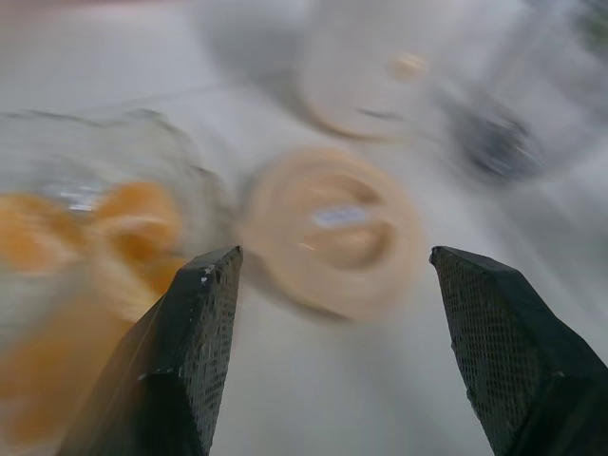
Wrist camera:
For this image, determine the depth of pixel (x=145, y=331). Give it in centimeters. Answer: Estimated at 6.2 cm.
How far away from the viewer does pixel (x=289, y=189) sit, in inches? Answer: Depth: 10.9 in.
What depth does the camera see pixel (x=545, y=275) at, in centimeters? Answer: Depth: 31.4 cm.
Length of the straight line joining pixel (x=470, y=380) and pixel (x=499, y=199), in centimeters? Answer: Best guess: 31.4 cm.
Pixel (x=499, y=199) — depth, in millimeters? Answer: The depth is 350 mm.
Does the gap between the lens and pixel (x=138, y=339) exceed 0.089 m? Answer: no
